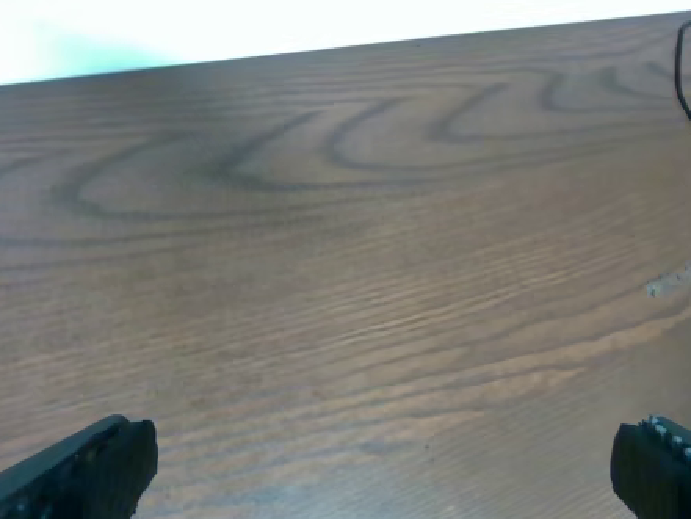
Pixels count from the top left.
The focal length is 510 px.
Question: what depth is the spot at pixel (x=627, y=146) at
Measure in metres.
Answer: 0.514

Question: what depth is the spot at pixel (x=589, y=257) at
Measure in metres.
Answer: 0.459

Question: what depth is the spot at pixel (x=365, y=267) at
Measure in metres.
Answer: 0.415

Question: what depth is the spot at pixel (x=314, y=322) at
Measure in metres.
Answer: 0.392

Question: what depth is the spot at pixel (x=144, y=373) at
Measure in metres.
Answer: 0.359

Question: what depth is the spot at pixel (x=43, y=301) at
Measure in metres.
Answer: 0.363

